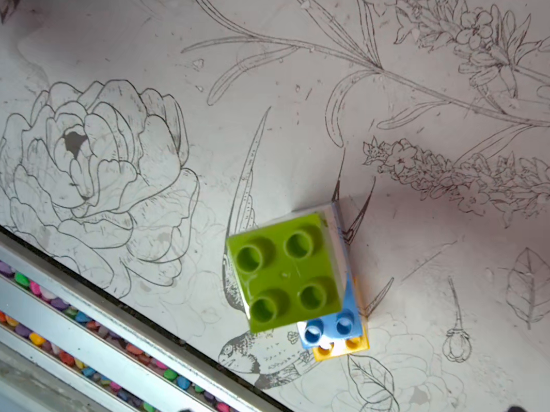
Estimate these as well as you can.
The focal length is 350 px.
Compare the spot at pixel [287, 57] with the spot near [299, 285]: which one is closer to the camera?
The spot near [299, 285]
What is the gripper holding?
No gripper is clearly visible.
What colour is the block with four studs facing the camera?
The block is green.
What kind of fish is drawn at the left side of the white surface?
It's a flower, not a fish.
